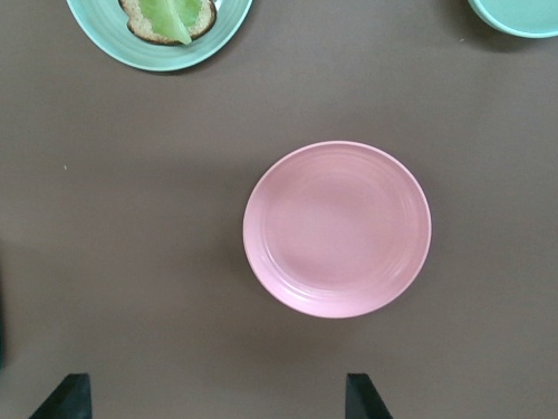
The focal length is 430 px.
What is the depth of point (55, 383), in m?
0.594
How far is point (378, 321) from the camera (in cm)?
51.1
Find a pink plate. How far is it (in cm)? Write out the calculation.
Location: (338, 220)
Edges: (243, 229), (430, 229)
Span in the image = 430 - 243 = 187 px
Actual span ≈ 19.6 cm
Distance from the camera = focal length * actual span / span in the image = 430 * 19.6 / 187 = 45.1 cm
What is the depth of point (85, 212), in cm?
51.7
